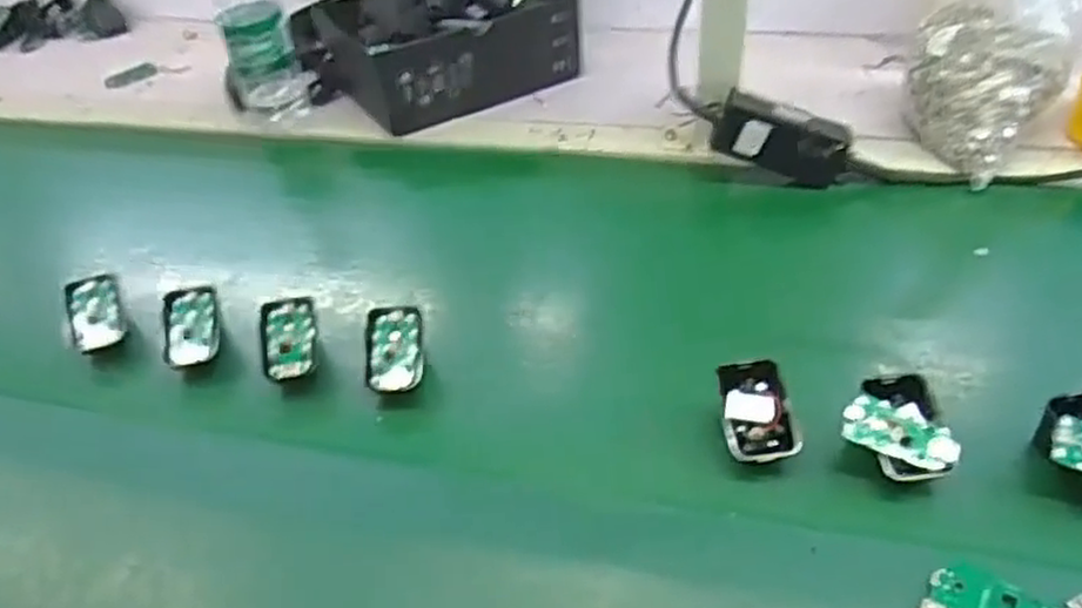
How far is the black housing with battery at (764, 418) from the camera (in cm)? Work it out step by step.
Edges: (736, 363), (770, 464)
Physical size ≈ 7.0 cm
Size in the image = √((770 - 736)² + (464 - 363)²) = 107 px
Focal length ≈ 830 px
Depth = focal length · physical size / size in the image = 830 · 7.0 / 107 = 54.3 cm
